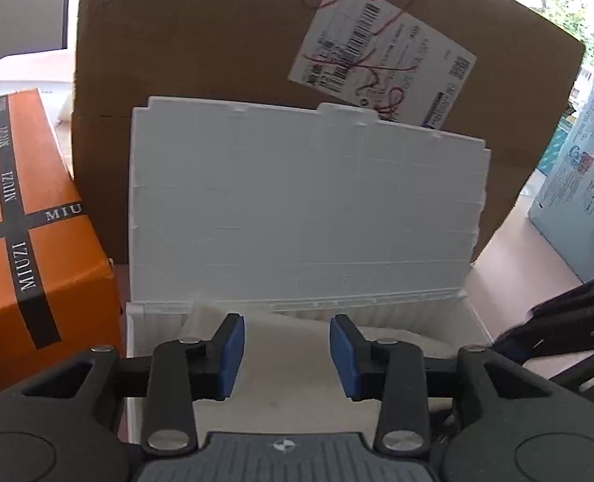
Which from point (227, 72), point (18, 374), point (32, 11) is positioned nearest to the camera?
point (18, 374)

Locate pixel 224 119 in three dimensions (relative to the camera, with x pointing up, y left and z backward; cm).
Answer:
(5.6, 3.3, -17.7)

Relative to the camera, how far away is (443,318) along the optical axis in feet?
0.884

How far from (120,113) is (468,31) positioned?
0.255m

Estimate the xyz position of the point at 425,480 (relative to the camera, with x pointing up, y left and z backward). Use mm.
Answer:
(-37, -20, -51)

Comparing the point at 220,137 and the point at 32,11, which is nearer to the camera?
the point at 220,137

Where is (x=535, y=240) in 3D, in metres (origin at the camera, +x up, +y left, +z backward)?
(-0.001, -0.379, -0.556)

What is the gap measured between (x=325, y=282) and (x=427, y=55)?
0.180 meters

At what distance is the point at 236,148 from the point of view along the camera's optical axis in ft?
0.599

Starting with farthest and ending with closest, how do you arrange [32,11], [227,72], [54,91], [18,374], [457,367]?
[32,11] → [54,91] → [227,72] → [18,374] → [457,367]

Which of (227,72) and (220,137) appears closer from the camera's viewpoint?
(220,137)

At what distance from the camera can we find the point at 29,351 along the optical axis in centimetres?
16.9

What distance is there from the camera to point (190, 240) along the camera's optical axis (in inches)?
7.46

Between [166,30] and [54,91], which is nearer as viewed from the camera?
[166,30]

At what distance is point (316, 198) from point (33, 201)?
0.173m

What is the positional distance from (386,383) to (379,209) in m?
0.149

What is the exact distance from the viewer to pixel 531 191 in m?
0.705

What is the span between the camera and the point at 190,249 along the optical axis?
0.191 meters

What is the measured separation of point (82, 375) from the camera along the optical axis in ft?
0.271

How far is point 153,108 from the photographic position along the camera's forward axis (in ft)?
0.538

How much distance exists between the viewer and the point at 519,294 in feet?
1.435

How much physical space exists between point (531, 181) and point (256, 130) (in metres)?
0.781

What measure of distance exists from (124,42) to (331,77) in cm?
13.7
